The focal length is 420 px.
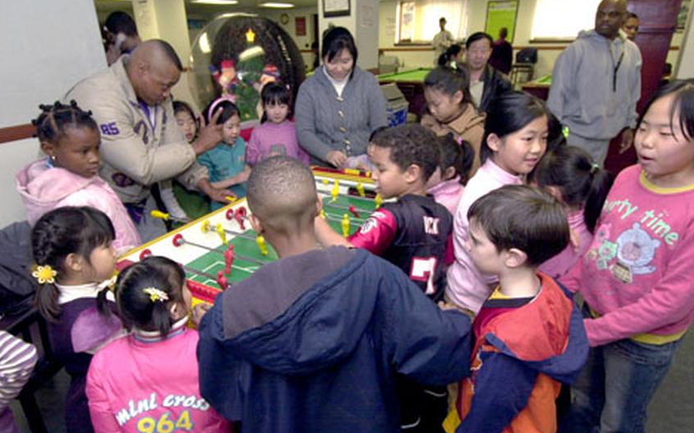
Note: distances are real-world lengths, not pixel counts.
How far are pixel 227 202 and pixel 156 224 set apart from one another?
387 mm

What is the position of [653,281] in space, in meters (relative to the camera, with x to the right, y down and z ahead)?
(0.90, 0.19, 1.21)

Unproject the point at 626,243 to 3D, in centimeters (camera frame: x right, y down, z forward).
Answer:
(86, 8, 126)

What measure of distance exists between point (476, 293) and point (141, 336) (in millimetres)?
1056

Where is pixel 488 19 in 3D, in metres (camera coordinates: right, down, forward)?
(3.85, -5.36, 11.29)

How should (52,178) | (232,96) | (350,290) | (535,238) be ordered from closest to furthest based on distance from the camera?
(350,290) → (535,238) → (52,178) → (232,96)

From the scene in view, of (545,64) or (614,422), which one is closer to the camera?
(614,422)

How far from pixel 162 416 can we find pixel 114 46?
3334 mm

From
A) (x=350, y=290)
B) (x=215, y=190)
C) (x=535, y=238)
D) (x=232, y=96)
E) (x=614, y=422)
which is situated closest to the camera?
(x=350, y=290)

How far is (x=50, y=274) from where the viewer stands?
4.05ft

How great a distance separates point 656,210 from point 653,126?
242mm

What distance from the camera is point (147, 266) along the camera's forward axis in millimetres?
1157

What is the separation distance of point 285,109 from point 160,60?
981mm

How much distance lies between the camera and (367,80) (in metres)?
2.75

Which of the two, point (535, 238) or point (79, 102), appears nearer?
point (535, 238)

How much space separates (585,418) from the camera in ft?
5.81

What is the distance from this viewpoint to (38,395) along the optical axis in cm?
212

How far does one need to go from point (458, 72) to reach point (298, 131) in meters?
1.05

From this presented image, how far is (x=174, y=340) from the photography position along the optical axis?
114cm

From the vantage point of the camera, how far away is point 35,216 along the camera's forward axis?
5.51 feet

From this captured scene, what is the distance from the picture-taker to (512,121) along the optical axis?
1457 mm

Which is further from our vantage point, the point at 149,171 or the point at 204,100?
the point at 204,100

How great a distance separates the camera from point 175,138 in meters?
2.32
